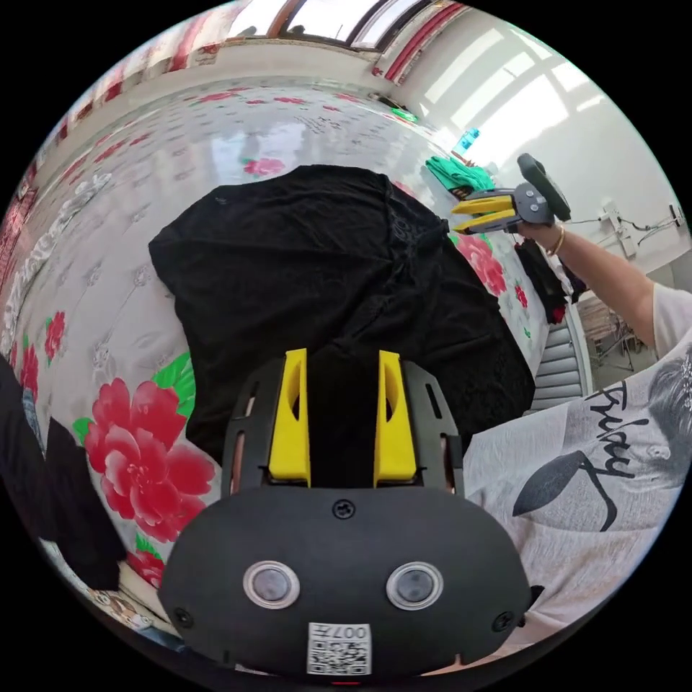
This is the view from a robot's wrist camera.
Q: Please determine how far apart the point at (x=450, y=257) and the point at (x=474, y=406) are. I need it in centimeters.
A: It comes to 26.9 centimeters.
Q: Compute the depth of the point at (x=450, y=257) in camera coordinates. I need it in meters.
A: 0.334 meters or so.
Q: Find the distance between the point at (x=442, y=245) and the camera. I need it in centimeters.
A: Somewhere near 32.8 centimeters.
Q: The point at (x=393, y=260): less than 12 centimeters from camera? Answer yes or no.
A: no
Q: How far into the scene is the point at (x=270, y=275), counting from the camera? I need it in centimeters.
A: The camera is 20.8 centimeters from the point at (x=270, y=275).
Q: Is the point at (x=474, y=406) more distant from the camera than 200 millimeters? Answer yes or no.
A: yes
